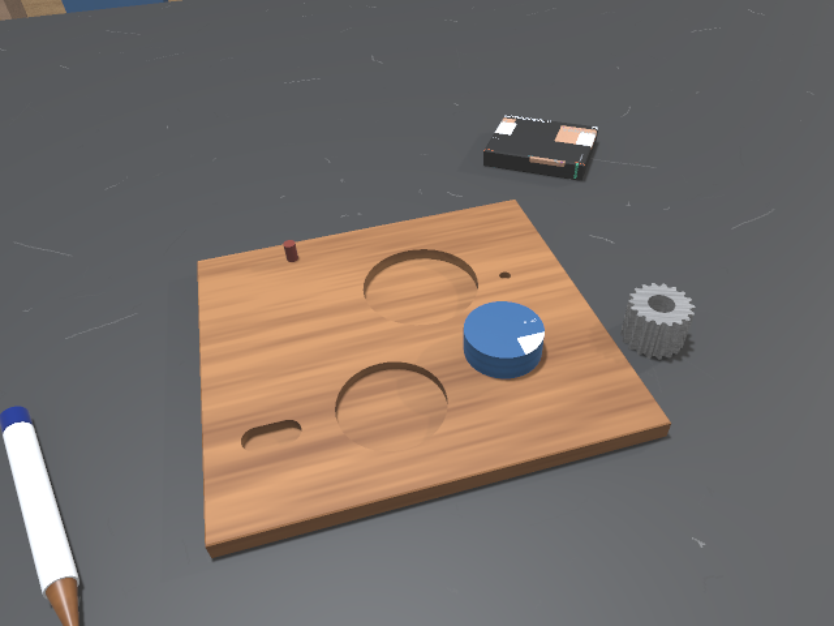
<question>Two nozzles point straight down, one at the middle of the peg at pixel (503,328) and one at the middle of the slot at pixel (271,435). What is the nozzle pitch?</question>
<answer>~0.10 m</answer>
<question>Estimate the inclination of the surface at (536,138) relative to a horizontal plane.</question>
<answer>~0°</answer>
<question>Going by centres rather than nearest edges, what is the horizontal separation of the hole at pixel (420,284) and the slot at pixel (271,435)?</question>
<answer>~0.10 m</answer>
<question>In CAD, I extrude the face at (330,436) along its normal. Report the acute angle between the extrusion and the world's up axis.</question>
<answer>~0°</answer>
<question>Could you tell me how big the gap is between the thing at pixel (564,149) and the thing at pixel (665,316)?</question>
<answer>~0.11 m</answer>
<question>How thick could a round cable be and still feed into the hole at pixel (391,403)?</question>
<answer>~0.04 m</answer>
